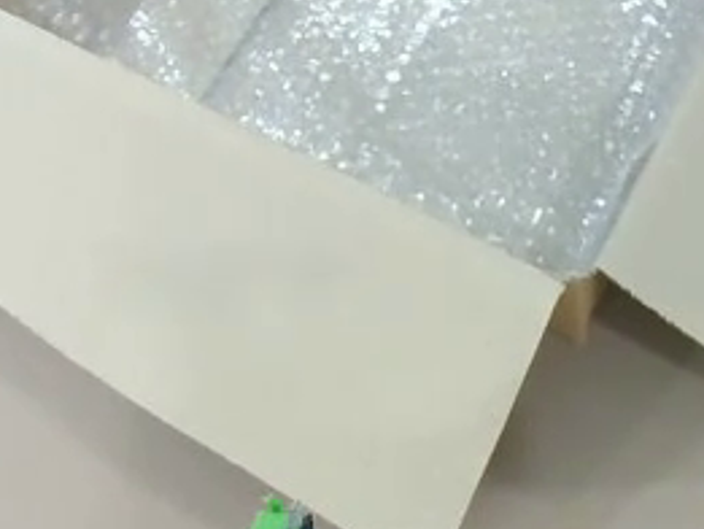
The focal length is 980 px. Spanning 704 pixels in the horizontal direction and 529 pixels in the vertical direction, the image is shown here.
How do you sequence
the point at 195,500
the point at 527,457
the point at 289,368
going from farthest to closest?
the point at 195,500 → the point at 527,457 → the point at 289,368

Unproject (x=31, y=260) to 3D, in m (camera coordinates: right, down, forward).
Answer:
(-0.147, -0.002, 0.431)

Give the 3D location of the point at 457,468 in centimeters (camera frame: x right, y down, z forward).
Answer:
(3.7, 7.4, 35.1)

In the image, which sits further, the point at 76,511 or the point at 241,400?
the point at 76,511

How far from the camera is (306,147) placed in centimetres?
46.1

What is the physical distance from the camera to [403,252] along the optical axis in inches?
13.57

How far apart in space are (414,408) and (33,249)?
0.192 meters

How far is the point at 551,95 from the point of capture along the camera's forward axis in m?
0.438

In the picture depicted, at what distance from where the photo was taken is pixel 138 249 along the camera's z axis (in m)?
0.400

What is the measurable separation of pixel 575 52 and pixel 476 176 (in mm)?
77

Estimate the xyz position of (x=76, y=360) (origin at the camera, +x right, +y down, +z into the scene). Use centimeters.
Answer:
(-12.5, 4.2, 42.8)

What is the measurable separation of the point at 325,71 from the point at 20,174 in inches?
6.04

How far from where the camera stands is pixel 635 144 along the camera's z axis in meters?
0.410

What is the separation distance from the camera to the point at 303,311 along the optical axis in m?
0.369

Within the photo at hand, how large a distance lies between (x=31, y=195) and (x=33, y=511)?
0.154 m

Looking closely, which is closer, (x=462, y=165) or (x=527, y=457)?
(x=527, y=457)

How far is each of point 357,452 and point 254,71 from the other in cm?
20.5

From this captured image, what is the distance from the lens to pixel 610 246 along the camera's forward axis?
312 millimetres

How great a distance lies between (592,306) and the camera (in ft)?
1.250

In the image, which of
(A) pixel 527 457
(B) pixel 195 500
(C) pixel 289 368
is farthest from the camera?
(B) pixel 195 500

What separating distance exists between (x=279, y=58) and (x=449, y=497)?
23.7cm

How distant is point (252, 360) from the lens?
15.11 inches

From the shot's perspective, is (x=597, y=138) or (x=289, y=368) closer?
(x=289, y=368)
